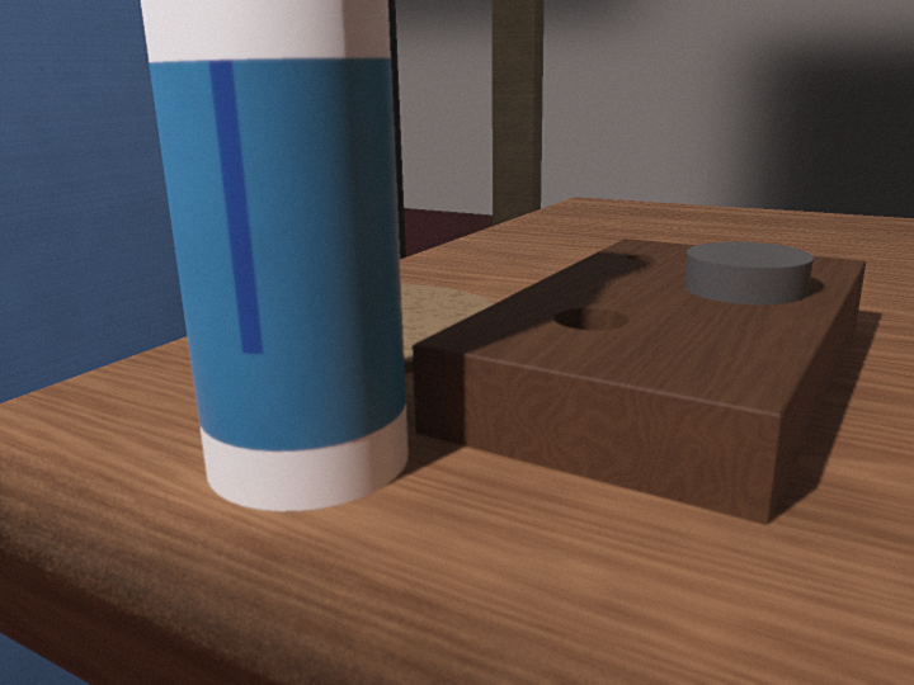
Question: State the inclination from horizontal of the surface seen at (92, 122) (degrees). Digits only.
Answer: 90

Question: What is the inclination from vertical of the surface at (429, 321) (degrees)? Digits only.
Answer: 90

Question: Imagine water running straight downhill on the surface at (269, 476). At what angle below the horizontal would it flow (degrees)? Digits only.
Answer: 90

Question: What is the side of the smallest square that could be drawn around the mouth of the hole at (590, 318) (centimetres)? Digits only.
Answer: 2

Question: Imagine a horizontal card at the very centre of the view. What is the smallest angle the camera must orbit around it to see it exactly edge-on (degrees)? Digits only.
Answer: 19

